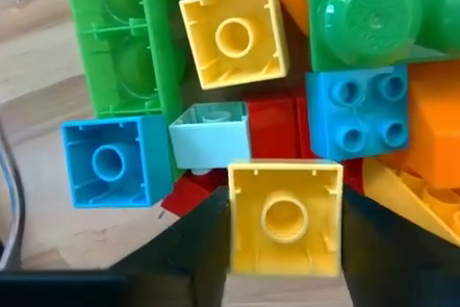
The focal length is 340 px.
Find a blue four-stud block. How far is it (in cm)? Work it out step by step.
Pixel: (357, 98)
Edges: (309, 118), (406, 110)
Size in pixels = √((406 - 309)² + (118 - 110)²) = 97 px
Physical size ≈ 3.3 cm
Depth = focal length · physical size / size in pixels = 340 · 3.3 / 97 = 11.6 cm
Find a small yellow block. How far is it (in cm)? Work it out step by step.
Pixel: (232, 17)
Edges: (191, 47), (282, 26)
Size in pixels = √((282 - 191)² + (47 - 26)²) = 93 px
Physical size ≈ 3.3 cm
Depth = focal length · physical size / size in pixels = 340 · 3.3 / 93 = 12.1 cm
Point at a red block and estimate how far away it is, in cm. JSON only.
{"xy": [272, 108], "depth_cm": 14.1}
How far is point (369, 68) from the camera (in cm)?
10.3
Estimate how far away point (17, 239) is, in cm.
21.6
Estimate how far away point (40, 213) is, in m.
0.208
